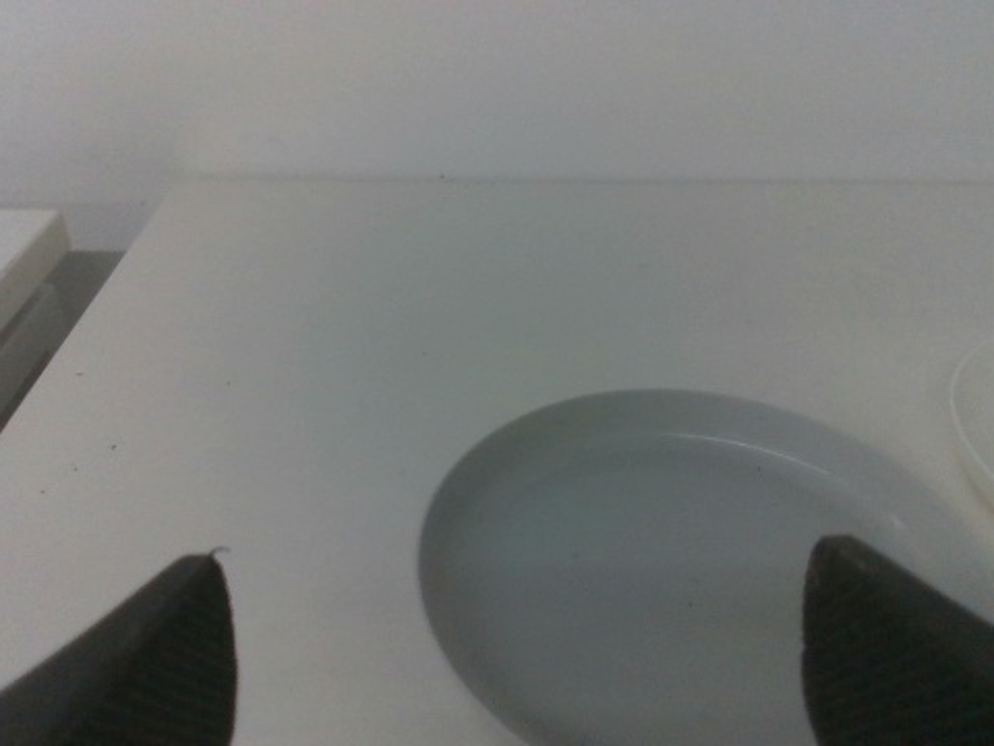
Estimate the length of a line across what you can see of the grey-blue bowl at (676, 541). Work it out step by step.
Real size: about 18.2 cm
Opposite edges: (419, 567), (980, 567)
Size in the image = 980 - 419 = 561 px
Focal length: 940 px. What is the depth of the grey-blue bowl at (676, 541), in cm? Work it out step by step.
Depth = focal length * real size / size in the image = 940 * 18.2 / 561 = 30.5 cm
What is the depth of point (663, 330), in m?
0.45
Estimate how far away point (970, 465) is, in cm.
35.5
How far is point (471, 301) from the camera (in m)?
0.47
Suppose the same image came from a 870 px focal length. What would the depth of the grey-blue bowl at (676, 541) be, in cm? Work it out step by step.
Depth = focal length * real size / size in the image = 870 * 18.2 / 561 = 28.2 cm
